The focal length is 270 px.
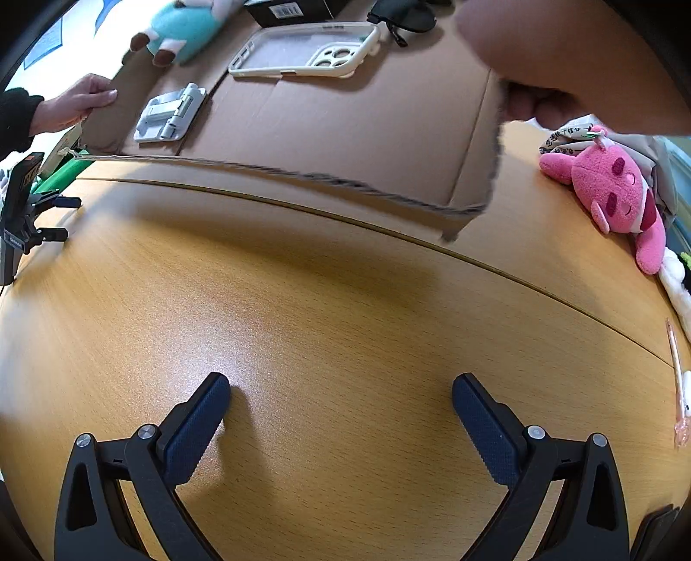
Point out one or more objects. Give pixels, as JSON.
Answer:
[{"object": "black box", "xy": [293, 11]}, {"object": "printed cloth bag", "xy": [566, 136]}, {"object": "grey folding stand", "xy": [169, 115]}, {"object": "pink pen", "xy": [679, 380]}, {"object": "cardboard sheet", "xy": [345, 129]}, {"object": "teal plush toy", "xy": [181, 30]}]

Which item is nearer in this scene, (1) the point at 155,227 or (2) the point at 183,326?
(2) the point at 183,326

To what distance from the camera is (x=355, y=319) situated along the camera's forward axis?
0.12 metres

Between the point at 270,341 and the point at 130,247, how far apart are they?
15.7 cm

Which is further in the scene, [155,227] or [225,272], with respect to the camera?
[155,227]

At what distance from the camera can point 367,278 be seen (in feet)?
0.46

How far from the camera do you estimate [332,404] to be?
3.99 inches

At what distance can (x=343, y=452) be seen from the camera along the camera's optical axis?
0.09 meters

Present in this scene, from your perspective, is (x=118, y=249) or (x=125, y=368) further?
(x=118, y=249)

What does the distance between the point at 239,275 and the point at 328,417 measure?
9.0 centimetres

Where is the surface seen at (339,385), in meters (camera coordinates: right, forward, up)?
(-0.001, 0.106, -0.036)

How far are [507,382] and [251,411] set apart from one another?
11.8cm

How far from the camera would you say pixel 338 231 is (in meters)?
0.16

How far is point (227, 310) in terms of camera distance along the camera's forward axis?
0.13m

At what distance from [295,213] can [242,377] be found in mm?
114

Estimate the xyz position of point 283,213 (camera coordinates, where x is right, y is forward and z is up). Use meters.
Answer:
(-0.040, 0.173, 0.058)

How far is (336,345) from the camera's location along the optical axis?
0.383ft

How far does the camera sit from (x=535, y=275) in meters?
0.14
